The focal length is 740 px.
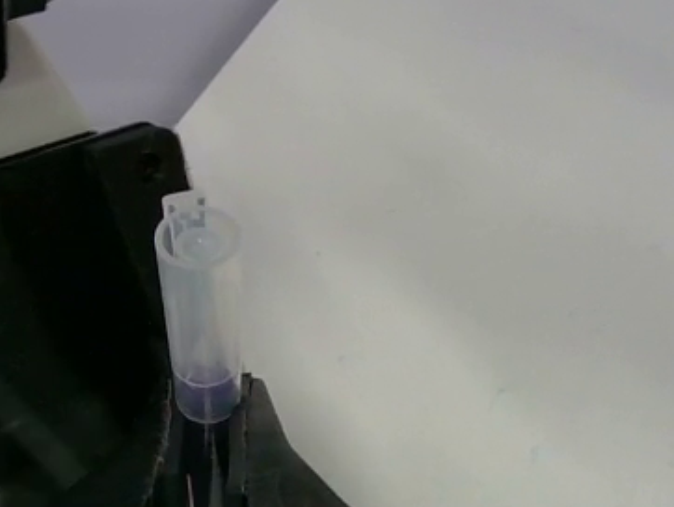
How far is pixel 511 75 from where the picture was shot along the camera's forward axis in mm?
469

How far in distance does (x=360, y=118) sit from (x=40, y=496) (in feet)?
1.344

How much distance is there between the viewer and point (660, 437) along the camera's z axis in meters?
0.328

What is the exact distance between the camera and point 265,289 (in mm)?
515

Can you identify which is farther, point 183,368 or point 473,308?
point 473,308

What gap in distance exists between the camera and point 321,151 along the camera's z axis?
0.544 m

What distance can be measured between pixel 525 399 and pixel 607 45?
20.6cm

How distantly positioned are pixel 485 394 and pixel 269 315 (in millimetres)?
172

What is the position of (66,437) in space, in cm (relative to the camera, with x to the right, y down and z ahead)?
(-6.1, 4.1, 15.7)

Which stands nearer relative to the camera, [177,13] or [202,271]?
[202,271]

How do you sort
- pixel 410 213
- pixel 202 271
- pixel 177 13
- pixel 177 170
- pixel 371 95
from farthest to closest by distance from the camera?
pixel 177 13
pixel 371 95
pixel 410 213
pixel 177 170
pixel 202 271

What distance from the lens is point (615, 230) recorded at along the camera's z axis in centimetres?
38.3

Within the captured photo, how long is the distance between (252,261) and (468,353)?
195 mm

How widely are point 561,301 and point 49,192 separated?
280 millimetres

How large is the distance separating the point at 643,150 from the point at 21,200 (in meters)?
0.323

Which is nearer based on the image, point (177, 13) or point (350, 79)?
point (350, 79)

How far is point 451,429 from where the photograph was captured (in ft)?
1.266

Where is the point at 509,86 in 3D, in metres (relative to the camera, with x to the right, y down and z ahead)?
(0.102, -0.099, 0.465)

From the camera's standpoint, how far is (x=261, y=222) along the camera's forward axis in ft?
1.799

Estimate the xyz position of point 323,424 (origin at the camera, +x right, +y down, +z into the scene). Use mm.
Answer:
(-9, 101, 434)

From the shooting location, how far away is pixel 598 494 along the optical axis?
331mm

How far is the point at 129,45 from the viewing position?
64.9 cm

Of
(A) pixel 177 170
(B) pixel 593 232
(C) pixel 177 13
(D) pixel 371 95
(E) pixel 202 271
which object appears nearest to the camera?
(E) pixel 202 271
